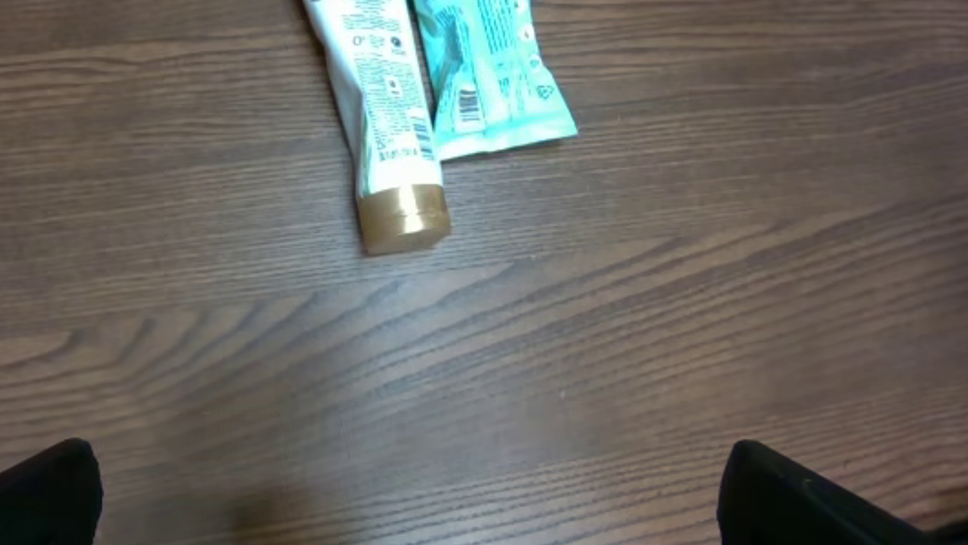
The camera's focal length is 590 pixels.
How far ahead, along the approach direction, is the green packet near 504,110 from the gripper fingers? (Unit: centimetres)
Close to 27.4 centimetres.
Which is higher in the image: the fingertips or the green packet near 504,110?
The green packet near 504,110 is higher in the image.
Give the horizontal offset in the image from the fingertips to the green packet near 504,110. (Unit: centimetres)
From here, 6.0 centimetres right.
